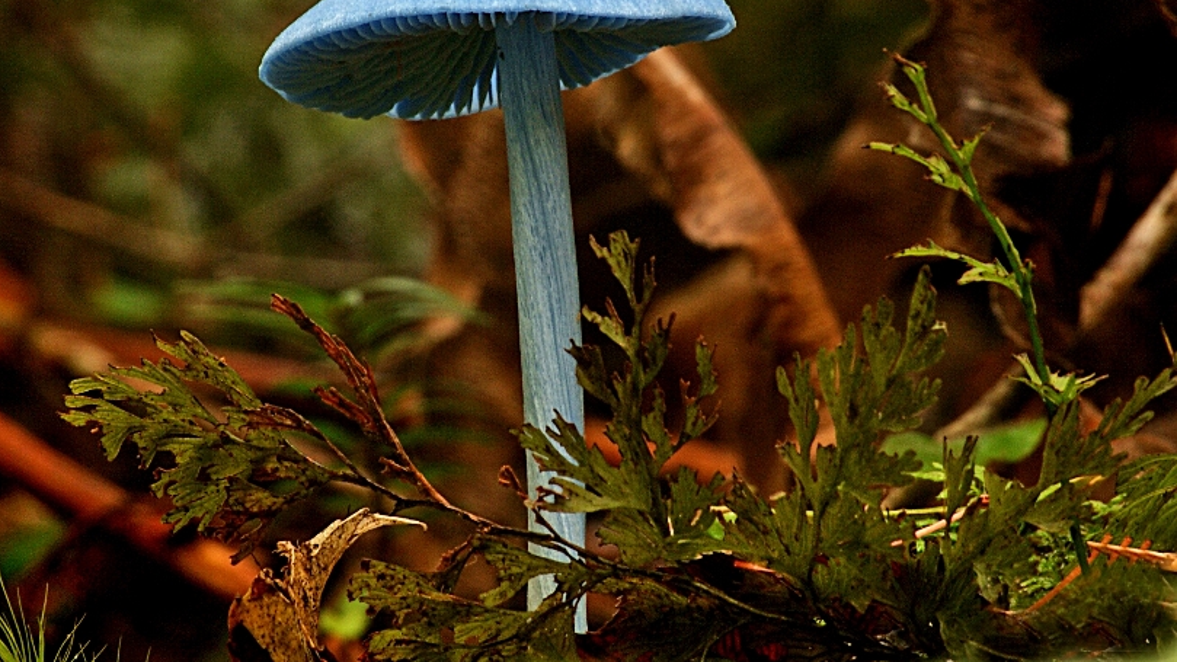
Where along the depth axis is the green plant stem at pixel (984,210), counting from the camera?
~11.6 centimetres
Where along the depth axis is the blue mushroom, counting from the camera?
~13.3 centimetres
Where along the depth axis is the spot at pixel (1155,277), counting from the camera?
~15.1 centimetres
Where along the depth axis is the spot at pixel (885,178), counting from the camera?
~19.3 centimetres
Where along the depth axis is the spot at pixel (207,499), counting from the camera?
~12.4 centimetres
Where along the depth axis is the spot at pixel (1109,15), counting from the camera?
~15.9 centimetres
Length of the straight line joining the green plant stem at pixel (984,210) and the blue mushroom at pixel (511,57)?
~3.6 centimetres
